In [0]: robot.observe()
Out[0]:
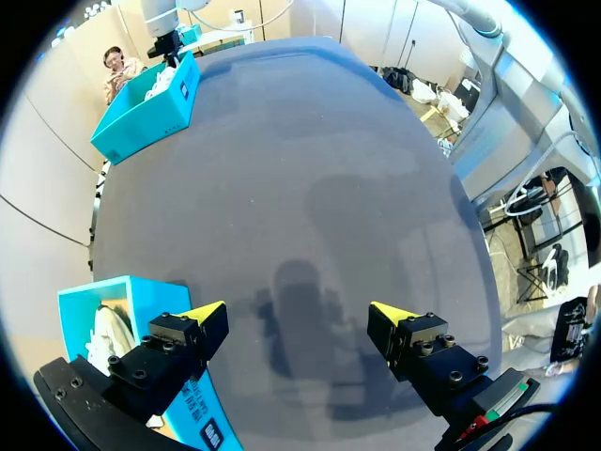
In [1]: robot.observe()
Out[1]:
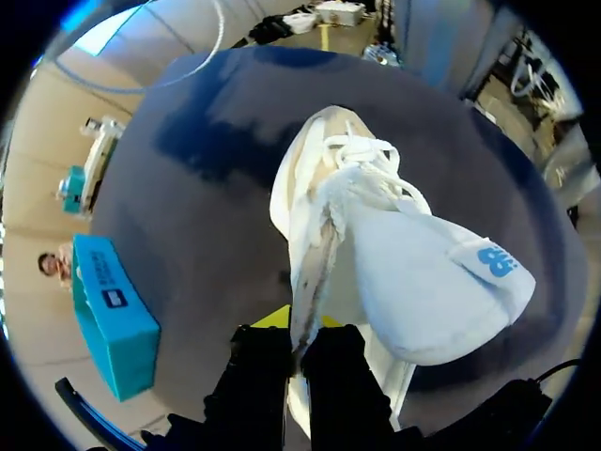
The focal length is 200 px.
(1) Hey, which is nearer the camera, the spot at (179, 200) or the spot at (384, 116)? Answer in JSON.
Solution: {"estimate": "spot at (384, 116)"}
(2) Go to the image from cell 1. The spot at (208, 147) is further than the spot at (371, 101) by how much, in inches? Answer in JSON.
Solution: {"estimate_in": 2.7}
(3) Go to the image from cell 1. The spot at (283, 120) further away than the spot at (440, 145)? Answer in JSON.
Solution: {"estimate": true}
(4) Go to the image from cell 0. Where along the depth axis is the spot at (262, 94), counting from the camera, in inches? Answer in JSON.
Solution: {"estimate_in": 18.0}
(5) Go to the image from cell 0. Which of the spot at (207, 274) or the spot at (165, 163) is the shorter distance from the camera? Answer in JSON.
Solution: {"estimate": "spot at (207, 274)"}
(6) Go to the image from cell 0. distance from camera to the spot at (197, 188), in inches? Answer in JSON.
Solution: {"estimate_in": 14.1}
